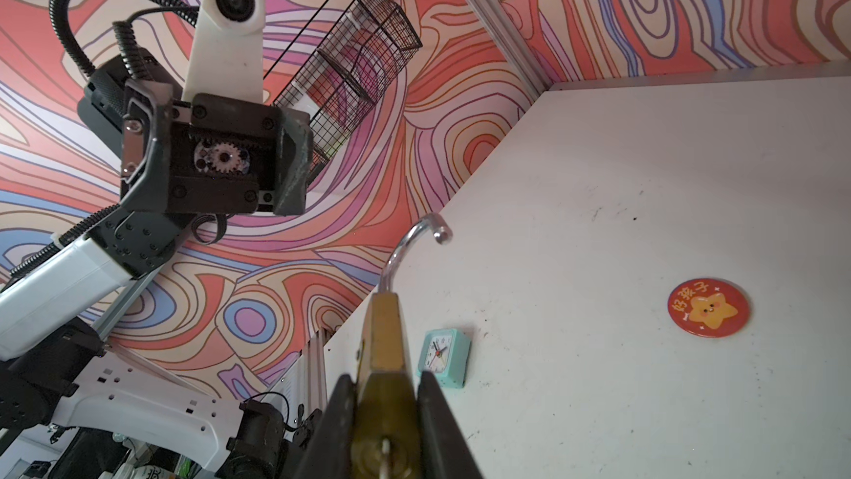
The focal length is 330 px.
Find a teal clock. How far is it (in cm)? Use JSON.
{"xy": [444, 354], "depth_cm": 42.3}
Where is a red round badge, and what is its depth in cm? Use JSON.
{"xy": [708, 307], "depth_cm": 27.2}
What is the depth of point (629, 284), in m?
0.334
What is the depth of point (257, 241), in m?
0.711
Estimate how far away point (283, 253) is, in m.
0.730
